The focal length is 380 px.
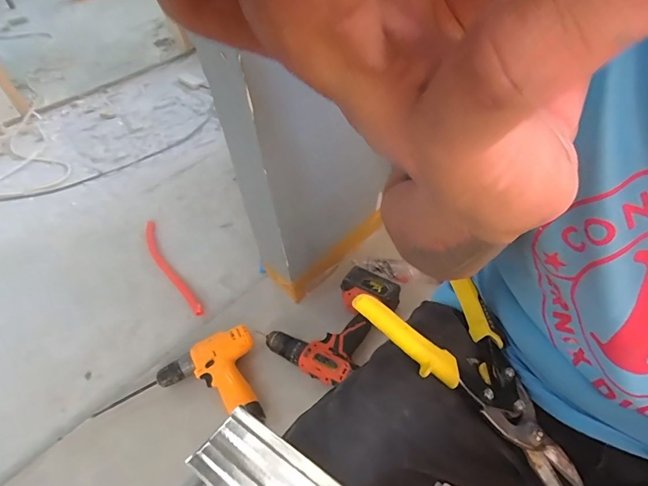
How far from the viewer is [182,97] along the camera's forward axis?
1550mm

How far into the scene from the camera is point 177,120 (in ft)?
4.681

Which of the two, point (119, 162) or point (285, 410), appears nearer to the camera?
point (285, 410)

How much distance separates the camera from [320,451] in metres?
0.272

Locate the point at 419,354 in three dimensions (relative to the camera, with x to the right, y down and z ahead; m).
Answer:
(0.086, 0.100, 0.338)

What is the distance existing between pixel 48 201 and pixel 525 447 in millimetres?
1313

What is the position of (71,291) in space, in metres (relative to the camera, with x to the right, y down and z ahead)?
(-0.613, 0.119, 0.915)

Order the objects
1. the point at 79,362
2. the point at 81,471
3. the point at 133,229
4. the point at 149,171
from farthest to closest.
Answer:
the point at 149,171, the point at 133,229, the point at 79,362, the point at 81,471

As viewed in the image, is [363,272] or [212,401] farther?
[363,272]

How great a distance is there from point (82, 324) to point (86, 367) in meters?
0.116

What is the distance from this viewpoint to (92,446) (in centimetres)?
63.2

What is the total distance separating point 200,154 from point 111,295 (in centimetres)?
56.5

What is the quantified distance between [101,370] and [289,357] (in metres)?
0.410

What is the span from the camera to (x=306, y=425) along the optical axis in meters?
0.313

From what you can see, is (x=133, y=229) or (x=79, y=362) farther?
(x=133, y=229)

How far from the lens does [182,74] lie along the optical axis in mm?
1661

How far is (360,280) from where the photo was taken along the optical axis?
76.0cm

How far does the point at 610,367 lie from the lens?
0.275m

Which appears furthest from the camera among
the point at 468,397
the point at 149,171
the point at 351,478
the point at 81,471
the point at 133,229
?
the point at 149,171

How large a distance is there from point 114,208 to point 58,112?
26.42 inches

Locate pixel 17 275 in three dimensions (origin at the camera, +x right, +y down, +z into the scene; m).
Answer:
(-0.754, 0.080, 0.926)

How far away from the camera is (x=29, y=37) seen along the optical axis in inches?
77.40

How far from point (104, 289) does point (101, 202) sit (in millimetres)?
346
